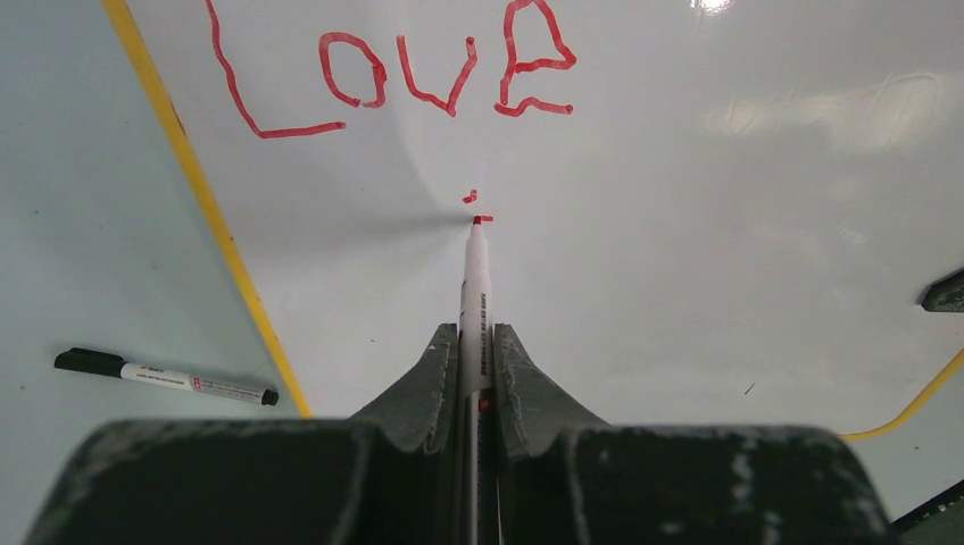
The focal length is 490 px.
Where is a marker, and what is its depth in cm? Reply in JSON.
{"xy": [82, 360], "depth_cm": 31.6}
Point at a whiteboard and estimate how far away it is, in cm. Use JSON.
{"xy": [704, 147], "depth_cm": 17.0}
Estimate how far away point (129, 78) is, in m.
0.34
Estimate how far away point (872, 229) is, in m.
0.20
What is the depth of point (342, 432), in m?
0.03
